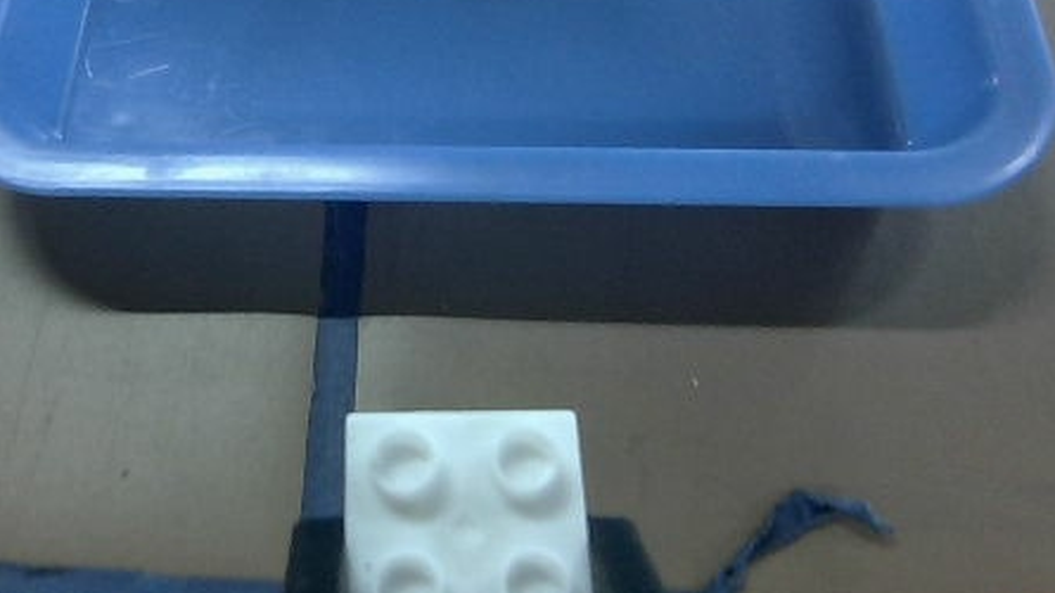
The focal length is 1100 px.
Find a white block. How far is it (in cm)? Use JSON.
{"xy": [463, 501], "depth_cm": 14.6}
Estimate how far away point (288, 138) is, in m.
0.29
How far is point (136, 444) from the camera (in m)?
0.25
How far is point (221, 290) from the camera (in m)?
0.27
